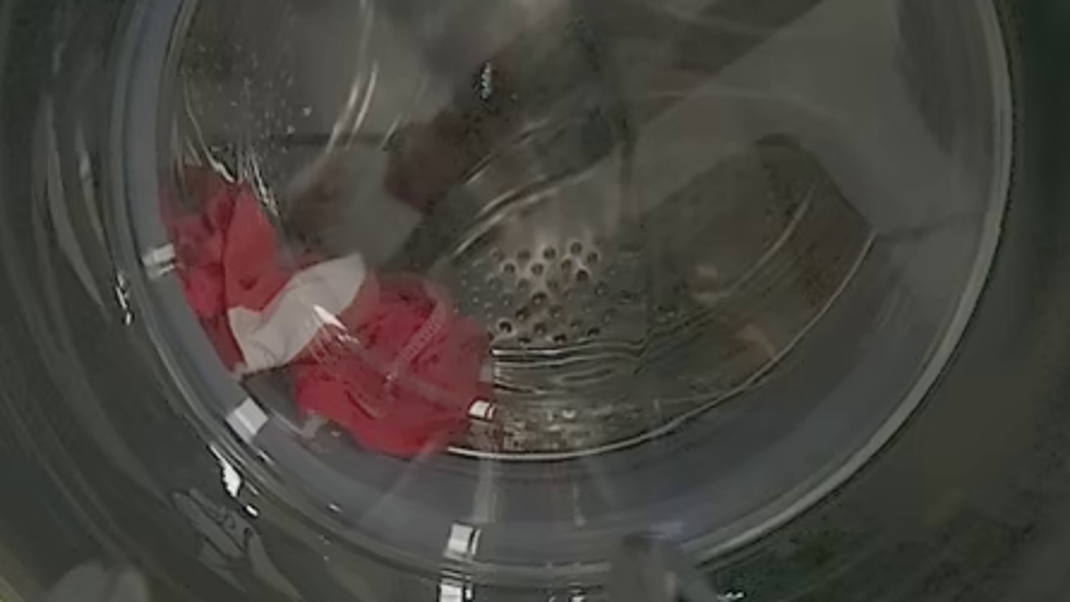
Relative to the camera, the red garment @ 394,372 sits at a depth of 49.7 centimeters.
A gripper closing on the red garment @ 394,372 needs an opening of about 6.5 centimeters.
